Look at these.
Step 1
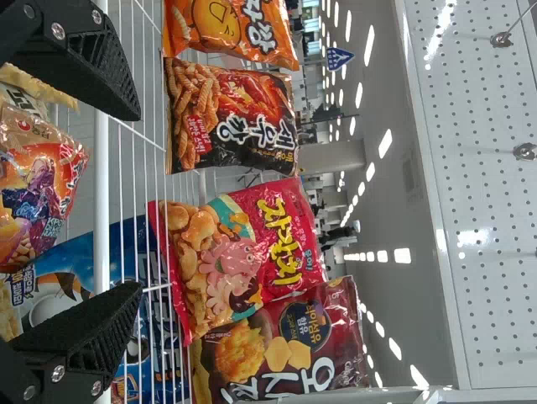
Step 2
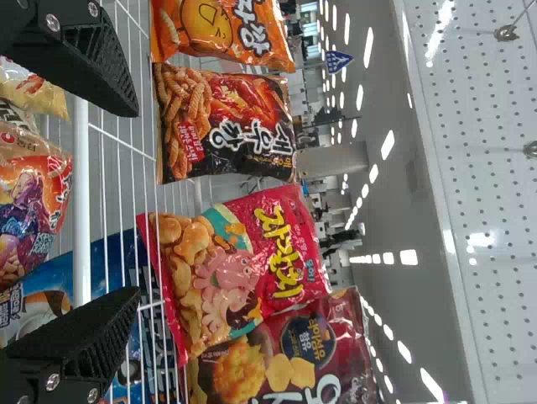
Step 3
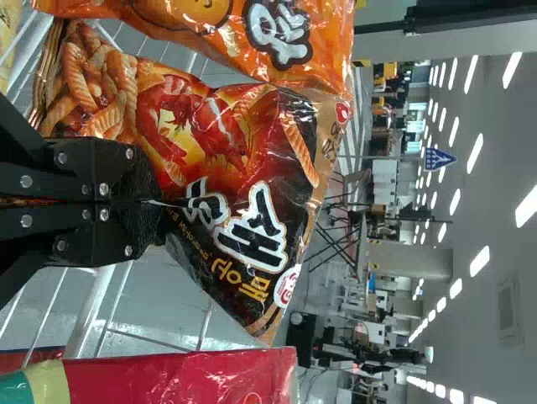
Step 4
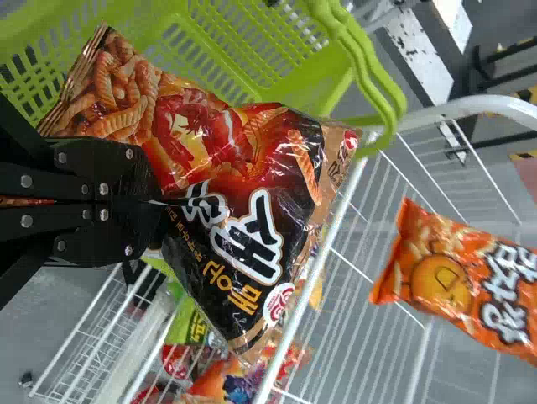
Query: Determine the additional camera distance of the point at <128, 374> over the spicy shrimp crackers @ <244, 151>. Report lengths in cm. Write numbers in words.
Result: Fifty-five centimetres
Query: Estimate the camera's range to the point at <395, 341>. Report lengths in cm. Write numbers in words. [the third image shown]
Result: Five hundred eighty-six centimetres
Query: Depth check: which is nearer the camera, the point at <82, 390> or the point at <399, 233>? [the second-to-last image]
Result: The point at <82, 390>
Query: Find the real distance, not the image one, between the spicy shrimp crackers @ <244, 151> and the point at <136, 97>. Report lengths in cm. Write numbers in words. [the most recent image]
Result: Seven centimetres
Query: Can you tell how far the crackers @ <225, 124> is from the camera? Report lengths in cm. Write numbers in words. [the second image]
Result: Forty-three centimetres
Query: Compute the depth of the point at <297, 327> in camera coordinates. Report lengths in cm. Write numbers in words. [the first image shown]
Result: Forty-two centimetres
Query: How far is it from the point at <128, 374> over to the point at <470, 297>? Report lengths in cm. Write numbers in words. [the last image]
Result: Seventy-three centimetres
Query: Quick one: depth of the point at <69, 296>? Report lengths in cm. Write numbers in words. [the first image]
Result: Forty-two centimetres
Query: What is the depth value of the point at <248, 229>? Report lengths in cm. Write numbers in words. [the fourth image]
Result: Seventeen centimetres
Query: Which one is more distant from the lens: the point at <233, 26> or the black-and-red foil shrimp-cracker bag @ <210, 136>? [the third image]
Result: The point at <233, 26>
